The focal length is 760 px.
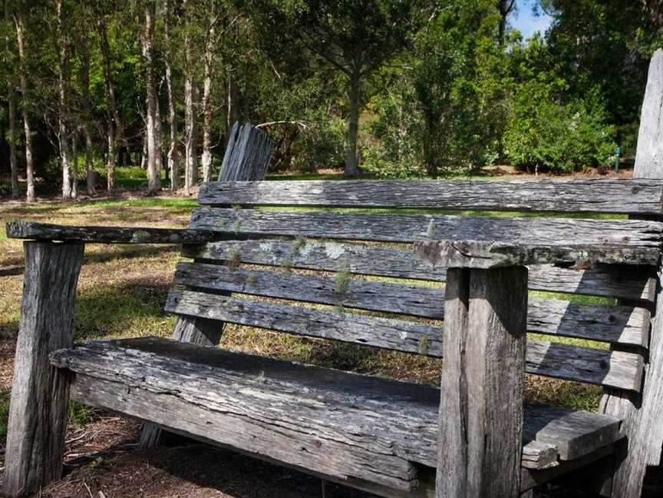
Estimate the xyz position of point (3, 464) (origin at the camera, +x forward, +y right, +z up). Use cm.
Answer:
(350, -151, -99)

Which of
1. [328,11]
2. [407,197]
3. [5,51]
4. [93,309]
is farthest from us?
[328,11]

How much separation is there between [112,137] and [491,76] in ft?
59.4

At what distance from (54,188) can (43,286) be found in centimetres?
2676

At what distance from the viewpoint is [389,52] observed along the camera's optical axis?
28359 mm

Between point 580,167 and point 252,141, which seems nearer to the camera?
point 252,141

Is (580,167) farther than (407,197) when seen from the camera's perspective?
Yes

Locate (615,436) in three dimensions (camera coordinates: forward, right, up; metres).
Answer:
(2.38, 0.89, -0.59)

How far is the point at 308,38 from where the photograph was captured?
93.2 ft

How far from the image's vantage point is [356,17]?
1064 inches

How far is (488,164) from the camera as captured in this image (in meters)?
30.5

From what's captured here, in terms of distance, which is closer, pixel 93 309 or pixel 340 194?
pixel 340 194

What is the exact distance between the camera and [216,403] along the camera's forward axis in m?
2.52

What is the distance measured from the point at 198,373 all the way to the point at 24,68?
21233mm

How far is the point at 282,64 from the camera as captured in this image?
29.2 m

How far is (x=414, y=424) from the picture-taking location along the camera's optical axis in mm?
2145

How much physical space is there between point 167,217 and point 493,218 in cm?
1238

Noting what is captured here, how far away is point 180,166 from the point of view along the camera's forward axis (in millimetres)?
39438

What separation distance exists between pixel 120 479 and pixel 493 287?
2.15 m

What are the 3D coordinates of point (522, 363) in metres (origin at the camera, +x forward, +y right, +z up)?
(2.02, 0.51, -0.31)

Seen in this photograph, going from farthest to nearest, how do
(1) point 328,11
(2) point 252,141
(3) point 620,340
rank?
(1) point 328,11 → (2) point 252,141 → (3) point 620,340

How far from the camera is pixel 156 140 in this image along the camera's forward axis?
23453mm

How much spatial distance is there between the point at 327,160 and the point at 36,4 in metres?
11.0
